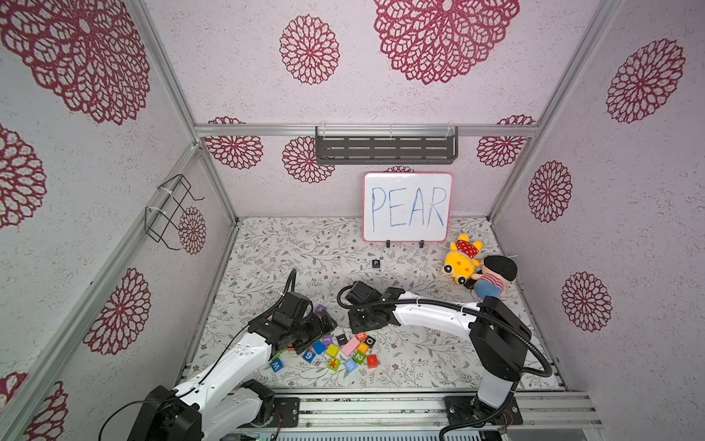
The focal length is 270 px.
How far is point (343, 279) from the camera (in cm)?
104.2
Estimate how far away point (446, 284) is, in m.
1.021
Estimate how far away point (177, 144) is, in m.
0.886
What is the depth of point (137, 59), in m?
0.719
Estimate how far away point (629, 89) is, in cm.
66.7
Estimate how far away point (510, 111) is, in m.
0.915
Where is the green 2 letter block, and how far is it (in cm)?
(359, 357), 83.9 cm
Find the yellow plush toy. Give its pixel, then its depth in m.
(461, 262), 0.997 m
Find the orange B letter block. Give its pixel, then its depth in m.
(362, 347), 0.854 m
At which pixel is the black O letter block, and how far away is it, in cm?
(370, 341), 87.2 cm
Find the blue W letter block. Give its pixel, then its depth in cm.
(276, 365), 82.2 cm
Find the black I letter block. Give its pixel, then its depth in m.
(342, 339), 0.874 m
